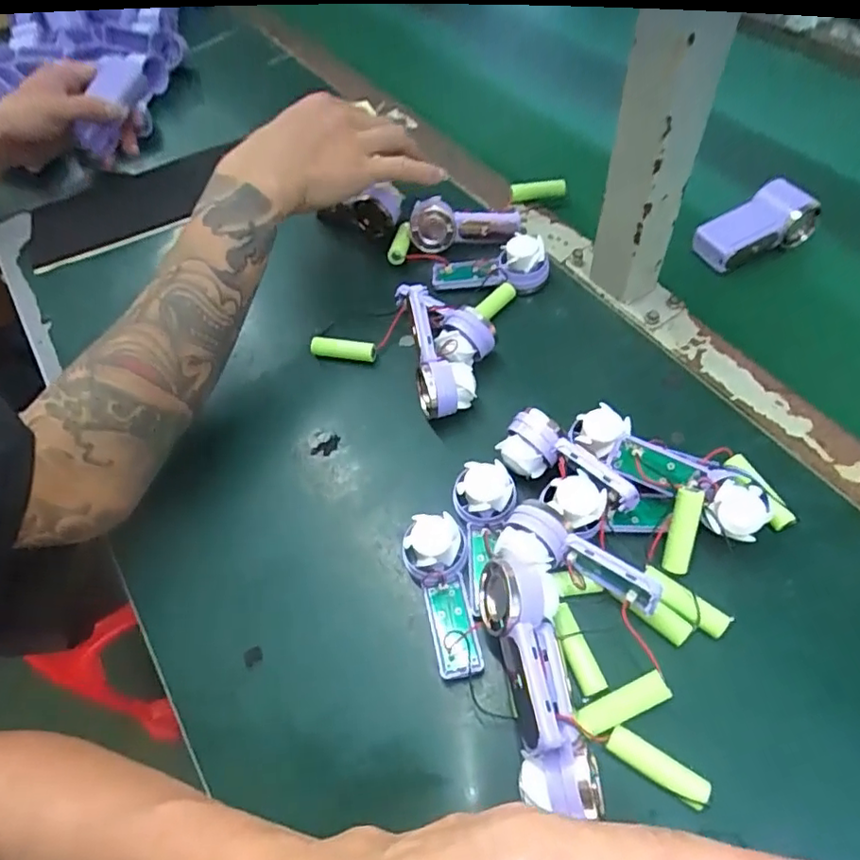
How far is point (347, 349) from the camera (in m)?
0.462
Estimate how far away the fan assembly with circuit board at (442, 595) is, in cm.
34.3
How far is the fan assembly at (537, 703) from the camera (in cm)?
30.6
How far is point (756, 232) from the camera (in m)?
0.463
